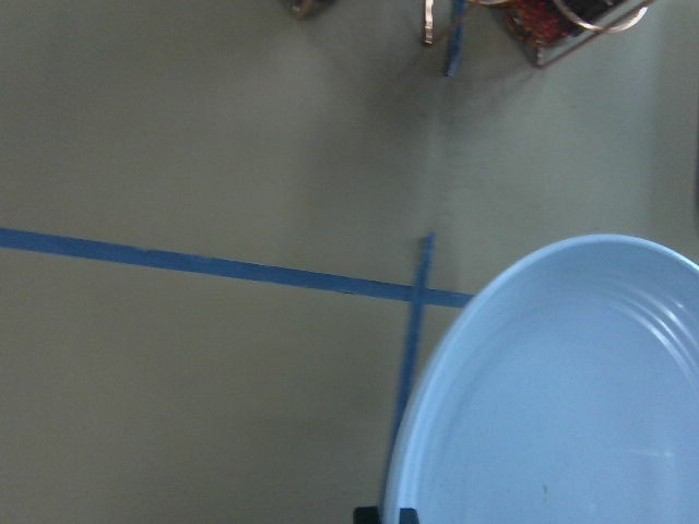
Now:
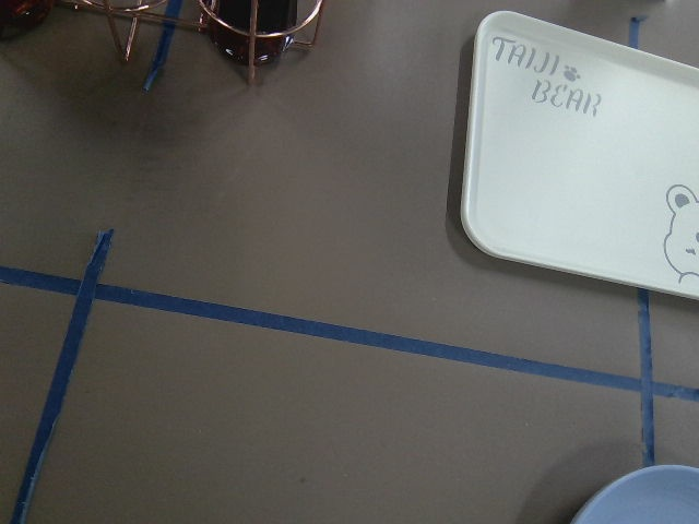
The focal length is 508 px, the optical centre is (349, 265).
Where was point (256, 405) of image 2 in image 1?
hidden
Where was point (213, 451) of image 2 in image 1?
hidden
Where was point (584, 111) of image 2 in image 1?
out of view
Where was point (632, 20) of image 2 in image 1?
out of view
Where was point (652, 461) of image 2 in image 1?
out of view
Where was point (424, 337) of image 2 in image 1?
hidden
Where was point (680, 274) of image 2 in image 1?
out of view
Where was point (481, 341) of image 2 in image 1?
hidden
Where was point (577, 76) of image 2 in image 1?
out of view
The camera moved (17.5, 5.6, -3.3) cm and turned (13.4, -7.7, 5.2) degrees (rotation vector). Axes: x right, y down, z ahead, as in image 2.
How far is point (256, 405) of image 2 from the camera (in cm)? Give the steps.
In image 1: hidden, so can't triangulate
Depth ≈ 31.8 cm
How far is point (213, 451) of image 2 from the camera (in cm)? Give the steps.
In image 1: hidden, so can't triangulate
Depth ≈ 30.6 cm
